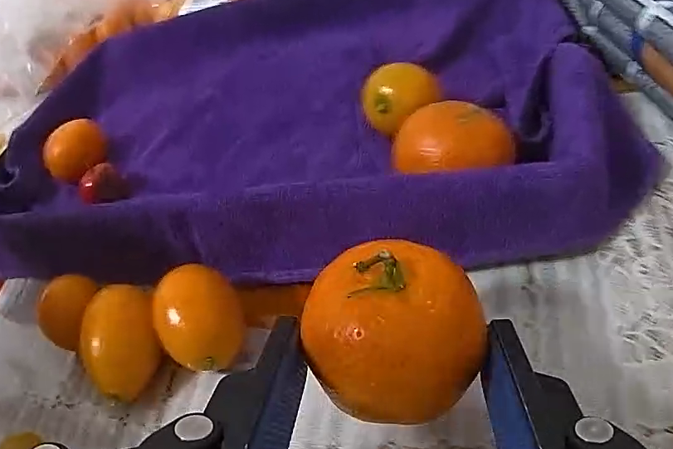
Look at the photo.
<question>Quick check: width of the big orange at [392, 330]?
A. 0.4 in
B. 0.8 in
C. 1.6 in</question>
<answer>C.</answer>
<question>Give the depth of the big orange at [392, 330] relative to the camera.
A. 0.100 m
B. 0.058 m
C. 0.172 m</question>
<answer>A.</answer>
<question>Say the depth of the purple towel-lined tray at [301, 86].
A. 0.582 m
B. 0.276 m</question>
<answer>B.</answer>
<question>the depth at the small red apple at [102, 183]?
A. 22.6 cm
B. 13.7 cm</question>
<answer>A.</answer>
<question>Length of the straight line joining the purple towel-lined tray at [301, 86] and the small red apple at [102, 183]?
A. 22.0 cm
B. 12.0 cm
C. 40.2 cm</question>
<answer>B.</answer>
